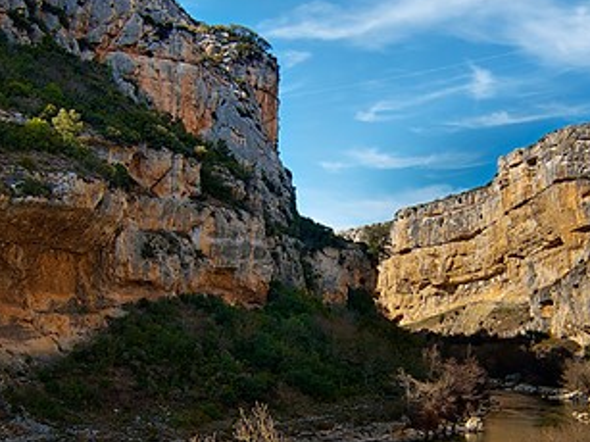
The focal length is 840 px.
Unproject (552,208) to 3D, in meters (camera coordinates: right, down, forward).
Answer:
(23.24, -1.07, 74.73)

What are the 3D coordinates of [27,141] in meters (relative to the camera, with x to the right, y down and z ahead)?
(-11.02, -3.22, 36.26)

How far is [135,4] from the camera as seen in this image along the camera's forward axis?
2453 inches

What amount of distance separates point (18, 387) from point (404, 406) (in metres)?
19.0

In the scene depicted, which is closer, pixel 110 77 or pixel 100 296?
pixel 100 296

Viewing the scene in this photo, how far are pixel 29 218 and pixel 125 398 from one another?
807 centimetres

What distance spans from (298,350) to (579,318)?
27049 millimetres

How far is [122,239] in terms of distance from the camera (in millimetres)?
42030

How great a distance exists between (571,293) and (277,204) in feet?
78.5

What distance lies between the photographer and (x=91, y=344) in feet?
119

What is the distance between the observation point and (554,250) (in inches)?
2935

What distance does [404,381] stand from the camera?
4487cm

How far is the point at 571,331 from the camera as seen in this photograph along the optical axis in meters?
63.7

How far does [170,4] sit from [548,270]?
39.4m

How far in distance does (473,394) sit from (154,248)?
18.9 metres

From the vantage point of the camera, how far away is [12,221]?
33.2m

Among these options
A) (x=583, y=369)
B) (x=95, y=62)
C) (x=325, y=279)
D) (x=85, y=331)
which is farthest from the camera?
(x=325, y=279)

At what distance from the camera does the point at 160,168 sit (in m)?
47.5

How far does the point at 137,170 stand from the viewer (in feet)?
153

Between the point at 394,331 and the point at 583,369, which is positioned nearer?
the point at 583,369

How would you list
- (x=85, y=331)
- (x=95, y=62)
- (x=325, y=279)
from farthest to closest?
1. (x=325, y=279)
2. (x=95, y=62)
3. (x=85, y=331)

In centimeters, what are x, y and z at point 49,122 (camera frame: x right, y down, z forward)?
(-1137, -451, 4066)

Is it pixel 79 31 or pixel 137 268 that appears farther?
pixel 79 31
